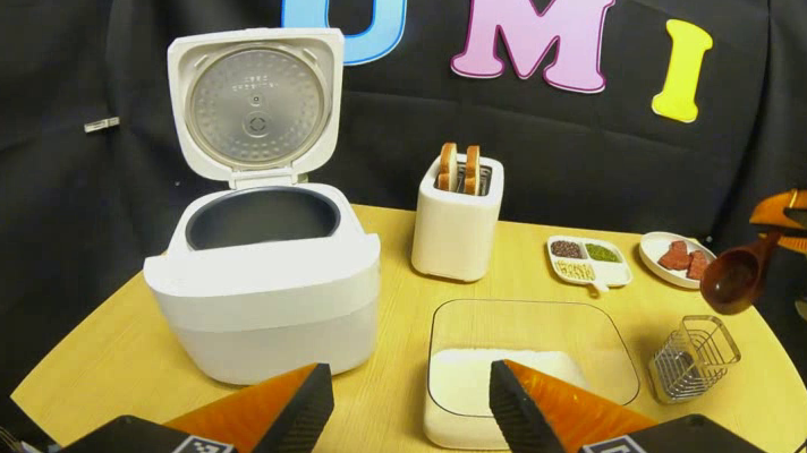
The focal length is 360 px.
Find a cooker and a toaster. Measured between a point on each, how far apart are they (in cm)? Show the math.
Cooker: at (263, 288), depth ≈ 26.4 cm
Toaster: at (458, 220), depth ≈ 50.5 cm
Offset across the image ≈ 19.3 cm
Depth offset = 50.5 − 26.4 = 24.1 cm
Distance = √(offset across the image² + depth offset²) = √(19.3² + 24.1²) = 30.9 cm
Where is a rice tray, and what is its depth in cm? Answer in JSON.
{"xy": [468, 392], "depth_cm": 32.8}
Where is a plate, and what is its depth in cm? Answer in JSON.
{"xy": [654, 247], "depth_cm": 64.5}
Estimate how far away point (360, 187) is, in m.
0.835
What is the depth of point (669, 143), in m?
0.721
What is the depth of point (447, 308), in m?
0.359
